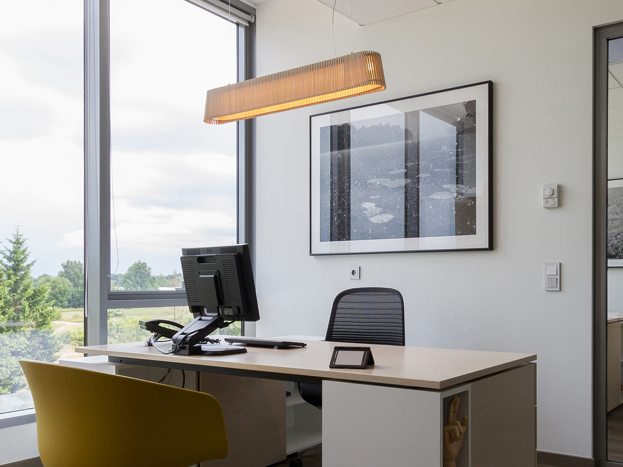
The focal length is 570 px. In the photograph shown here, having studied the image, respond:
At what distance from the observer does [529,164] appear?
3287 mm

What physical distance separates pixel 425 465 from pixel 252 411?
157 cm

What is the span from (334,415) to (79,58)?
2.83 metres

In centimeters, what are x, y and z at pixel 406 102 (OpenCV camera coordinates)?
(63, -88, 379)

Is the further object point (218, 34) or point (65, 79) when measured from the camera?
point (218, 34)

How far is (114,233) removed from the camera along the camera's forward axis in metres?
3.67

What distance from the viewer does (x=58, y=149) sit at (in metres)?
3.40

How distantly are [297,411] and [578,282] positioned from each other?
6.24 ft

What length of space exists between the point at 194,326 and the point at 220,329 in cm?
206

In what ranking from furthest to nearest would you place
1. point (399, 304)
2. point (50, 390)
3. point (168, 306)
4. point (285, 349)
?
point (168, 306) → point (399, 304) → point (285, 349) → point (50, 390)

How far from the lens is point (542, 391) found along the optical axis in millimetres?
3183

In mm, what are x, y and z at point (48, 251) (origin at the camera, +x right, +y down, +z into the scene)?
(-1522, 104, 3308)

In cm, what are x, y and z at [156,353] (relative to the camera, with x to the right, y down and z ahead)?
(-68, 53, 250)

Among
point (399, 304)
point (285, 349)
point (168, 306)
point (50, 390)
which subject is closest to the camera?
point (50, 390)

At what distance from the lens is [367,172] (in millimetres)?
3943

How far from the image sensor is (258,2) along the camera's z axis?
185 inches

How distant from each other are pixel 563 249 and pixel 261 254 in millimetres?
2295

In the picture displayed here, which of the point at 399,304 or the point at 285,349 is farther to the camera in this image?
the point at 399,304

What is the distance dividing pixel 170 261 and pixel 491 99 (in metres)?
2.41

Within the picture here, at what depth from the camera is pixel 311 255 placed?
13.8 ft

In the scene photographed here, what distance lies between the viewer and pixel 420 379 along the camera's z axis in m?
1.67

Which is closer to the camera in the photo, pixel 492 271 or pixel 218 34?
pixel 492 271

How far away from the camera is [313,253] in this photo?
165 inches
